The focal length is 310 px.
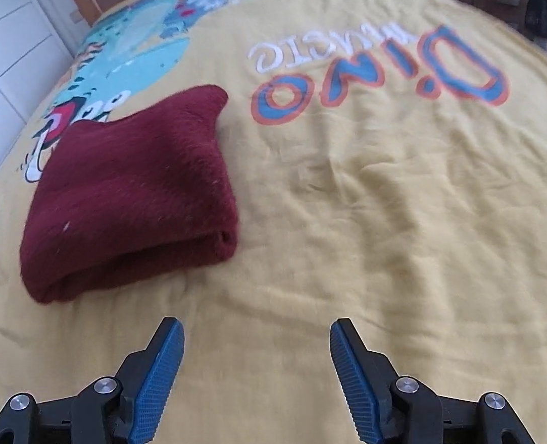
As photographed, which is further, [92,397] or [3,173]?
[3,173]

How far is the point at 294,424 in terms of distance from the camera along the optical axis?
0.566 ft

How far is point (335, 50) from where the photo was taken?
418 millimetres

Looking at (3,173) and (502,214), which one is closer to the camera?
(502,214)

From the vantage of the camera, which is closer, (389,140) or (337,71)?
(389,140)

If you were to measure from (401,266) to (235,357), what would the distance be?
136 mm

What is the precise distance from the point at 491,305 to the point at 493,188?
10.5 centimetres

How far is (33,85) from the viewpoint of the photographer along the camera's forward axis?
1186 mm

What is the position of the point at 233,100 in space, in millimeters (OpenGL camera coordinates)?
(-53, 164, -397)

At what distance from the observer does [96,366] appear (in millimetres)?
233

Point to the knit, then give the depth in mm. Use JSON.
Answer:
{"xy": [135, 195], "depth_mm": 228}

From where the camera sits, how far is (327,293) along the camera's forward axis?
21.7 cm

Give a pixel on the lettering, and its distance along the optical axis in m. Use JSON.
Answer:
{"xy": [372, 69], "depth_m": 0.358}

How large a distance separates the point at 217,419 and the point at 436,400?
0.569ft

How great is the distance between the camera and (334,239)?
0.790 ft

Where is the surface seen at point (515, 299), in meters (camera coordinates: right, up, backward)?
(0.178, -0.052, -0.172)

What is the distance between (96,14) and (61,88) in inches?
33.66

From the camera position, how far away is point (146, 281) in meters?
0.270

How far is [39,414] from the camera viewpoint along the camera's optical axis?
2.14 inches
